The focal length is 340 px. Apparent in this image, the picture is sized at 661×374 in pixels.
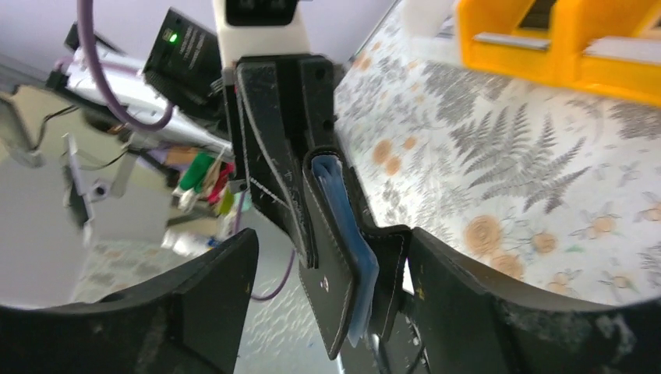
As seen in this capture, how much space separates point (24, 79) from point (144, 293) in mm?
854

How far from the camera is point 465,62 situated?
372mm

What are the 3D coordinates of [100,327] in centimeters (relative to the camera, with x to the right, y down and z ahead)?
(-3.4, 2.0, 4.9)

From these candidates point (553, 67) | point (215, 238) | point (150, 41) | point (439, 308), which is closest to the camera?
point (439, 308)

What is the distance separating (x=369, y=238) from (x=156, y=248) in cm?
256.7

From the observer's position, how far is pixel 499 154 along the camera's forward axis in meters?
0.344

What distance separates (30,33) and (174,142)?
30.8cm

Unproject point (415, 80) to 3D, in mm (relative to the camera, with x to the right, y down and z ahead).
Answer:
(121, -162, 495)

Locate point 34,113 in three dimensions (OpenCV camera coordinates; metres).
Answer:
(-0.643, -0.167, 0.716)

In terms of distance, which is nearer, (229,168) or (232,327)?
(232,327)

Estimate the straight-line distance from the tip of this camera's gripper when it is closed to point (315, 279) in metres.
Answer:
0.060

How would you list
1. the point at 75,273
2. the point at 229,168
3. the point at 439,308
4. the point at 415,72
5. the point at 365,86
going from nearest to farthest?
1. the point at 439,308
2. the point at 415,72
3. the point at 365,86
4. the point at 229,168
5. the point at 75,273

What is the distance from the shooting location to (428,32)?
471 mm

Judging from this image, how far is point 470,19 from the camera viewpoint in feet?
1.134

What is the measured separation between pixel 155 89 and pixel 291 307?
1.341ft

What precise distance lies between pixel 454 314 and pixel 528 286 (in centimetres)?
2.0

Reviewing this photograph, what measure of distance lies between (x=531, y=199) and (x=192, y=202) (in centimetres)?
142.7

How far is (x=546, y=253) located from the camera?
10.97 inches

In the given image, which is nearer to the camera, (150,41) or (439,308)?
(439,308)

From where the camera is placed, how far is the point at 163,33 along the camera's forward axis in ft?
0.808

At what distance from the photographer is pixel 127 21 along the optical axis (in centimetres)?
63.1

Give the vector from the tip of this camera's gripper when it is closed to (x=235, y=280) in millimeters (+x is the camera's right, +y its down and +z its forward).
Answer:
(-31, 11, -38)

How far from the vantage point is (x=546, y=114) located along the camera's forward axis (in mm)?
317

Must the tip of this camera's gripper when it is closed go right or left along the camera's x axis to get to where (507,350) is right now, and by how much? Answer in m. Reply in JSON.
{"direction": "right", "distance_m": 0.032}

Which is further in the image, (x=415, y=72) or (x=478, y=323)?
(x=415, y=72)

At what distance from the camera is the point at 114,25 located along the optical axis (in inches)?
24.92

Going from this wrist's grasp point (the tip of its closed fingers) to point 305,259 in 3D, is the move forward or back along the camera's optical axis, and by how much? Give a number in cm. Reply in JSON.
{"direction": "forward", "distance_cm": 4.1}
